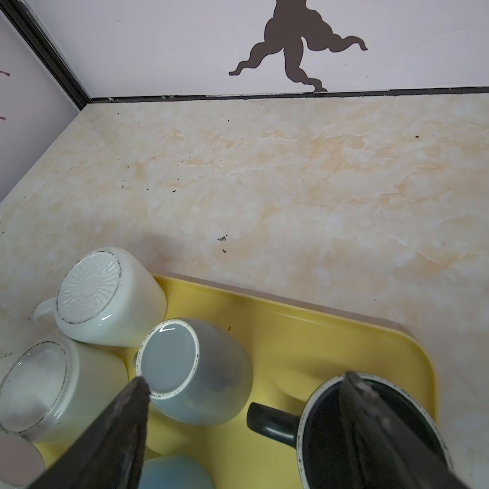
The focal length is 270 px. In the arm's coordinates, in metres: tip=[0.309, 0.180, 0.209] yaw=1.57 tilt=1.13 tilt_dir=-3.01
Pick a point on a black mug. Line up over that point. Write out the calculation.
Black mug: at (312, 432)
Going straight down, the gripper lands at: (289, 423)
Error right in the image ≈ 0.015 m
Error up in the image ≈ -0.006 m
Image right, in the arm's axes = (cos(yaw), sin(yaw)) = (cos(1.57), sin(1.57)) = (0.001, 1.000)
Image up, in the arm's axes = (-sin(yaw), cos(yaw)) = (-1.000, 0.001)
Move = error right * image right + error up * image up = 0.015 * (0.001, 1.000) + (-0.006) * (-1.000, 0.001) = (0.006, 0.015) m
New position = tip + move = (0.309, 0.180) + (0.006, 0.015) = (0.315, 0.195) m
Length of the move = sqrt(0.006^2 + 0.015^2) = 0.016 m
Already lined up (within 0.02 m)? 0.016 < 0.02, so yes
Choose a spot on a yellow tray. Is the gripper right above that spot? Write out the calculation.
Yellow tray: at (304, 345)
Going straight down, the gripper lands at: (289, 423)
Error right in the image ≈ 0.010 m
Error up in the image ≈ 0.068 m
Image right, in the arm's axes = (cos(yaw), sin(yaw)) = (cos(1.57), sin(1.57)) = (0.001, 1.000)
Image up, in the arm's axes = (-sin(yaw), cos(yaw)) = (-1.000, 0.001)
Move = error right * image right + error up * image up = 0.010 * (0.001, 1.000) + 0.068 * (-1.000, 0.001) = (-0.068, 0.010) m
New position = tip + move = (0.309, 0.180) + (-0.068, 0.010) = (0.241, 0.190) m
Length of the move = sqrt((-0.068)^2 + 0.010^2) = 0.069 m
Lined up (within 0.02 m)? 0.069 >= 0.02, so no
